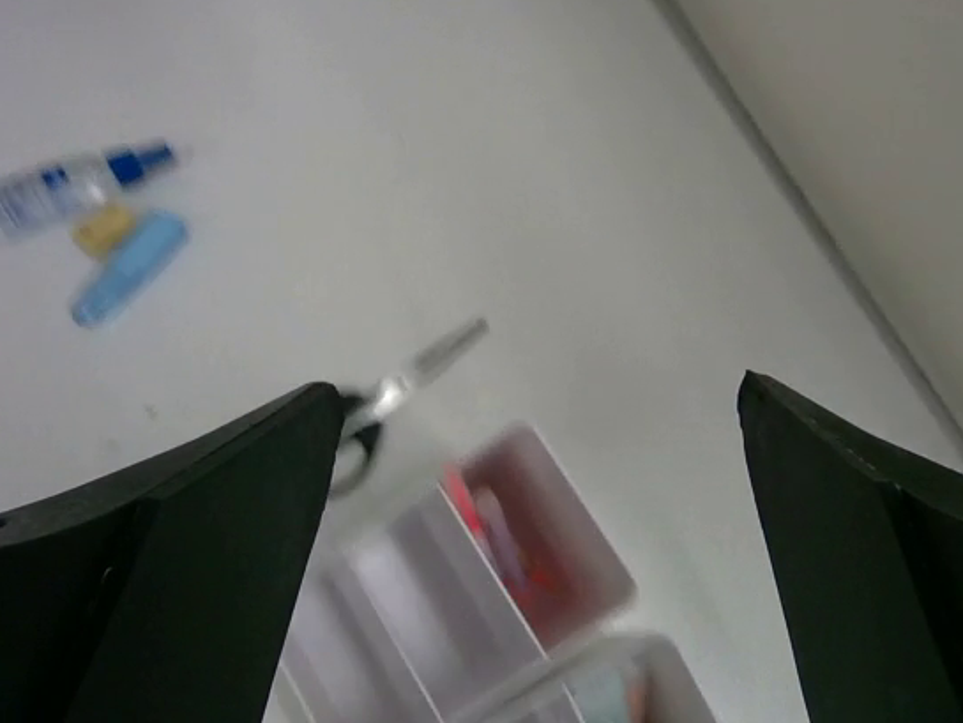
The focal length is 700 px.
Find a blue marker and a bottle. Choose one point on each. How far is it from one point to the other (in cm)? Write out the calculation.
Blue marker: pixel (158, 237), depth ~ 44.1 cm
Bottle: pixel (36, 200), depth ~ 42.0 cm
Offset across the image ~ 6.6 cm
Depth offset = 44.1 - 42.0 = 2.1 cm
Total distance = sqrt(offset across the image**2 + depth offset**2) = sqrt(6.6**2 + 2.1**2) = 6.9 cm
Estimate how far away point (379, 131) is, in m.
0.521
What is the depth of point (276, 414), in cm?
12.0
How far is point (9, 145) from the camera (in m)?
0.456
